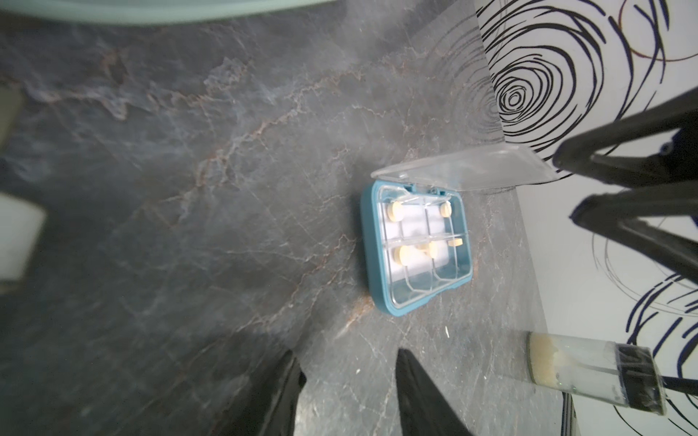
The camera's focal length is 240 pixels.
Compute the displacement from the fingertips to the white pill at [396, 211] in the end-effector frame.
Right: 2.9 cm, up: 2.7 cm, forward: 6.9 cm.
